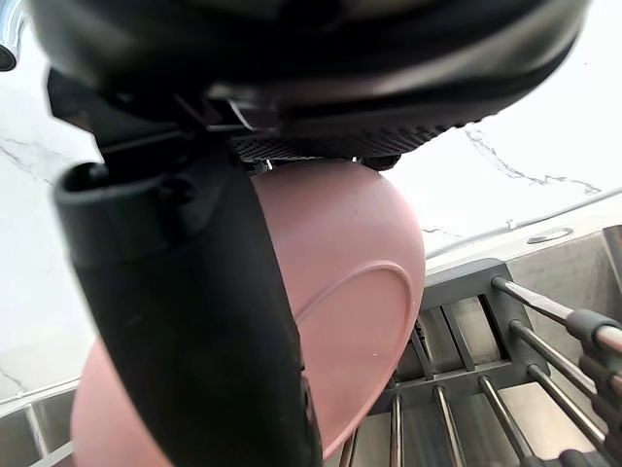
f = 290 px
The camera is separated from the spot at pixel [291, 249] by 0.09 meters.
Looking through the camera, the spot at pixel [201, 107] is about 0.05 meters away.
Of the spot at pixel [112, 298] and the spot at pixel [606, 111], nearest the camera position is the spot at pixel [112, 298].
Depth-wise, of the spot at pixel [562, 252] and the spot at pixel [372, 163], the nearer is the spot at pixel [372, 163].
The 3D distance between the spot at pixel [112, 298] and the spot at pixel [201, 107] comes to 0.03 meters.
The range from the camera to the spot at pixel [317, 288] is 0.09 meters.
